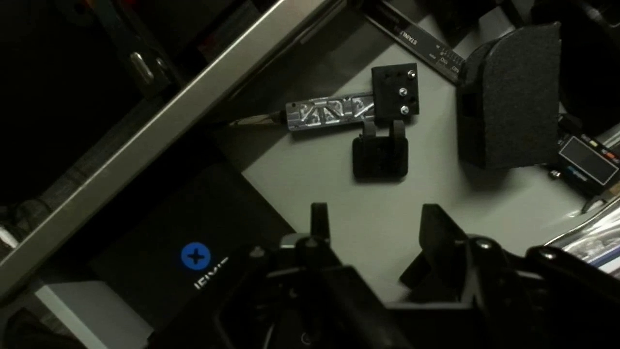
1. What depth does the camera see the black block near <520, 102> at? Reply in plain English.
The black block near <520, 102> sits 22.0 centimeters from the camera.
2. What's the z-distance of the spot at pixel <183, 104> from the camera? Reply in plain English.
From where the picture was taken, the spot at pixel <183, 104> is about 17.9 centimeters away.
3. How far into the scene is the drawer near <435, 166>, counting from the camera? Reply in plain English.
Seen from the camera, the drawer near <435, 166> lies at a depth of 26.6 centimeters.
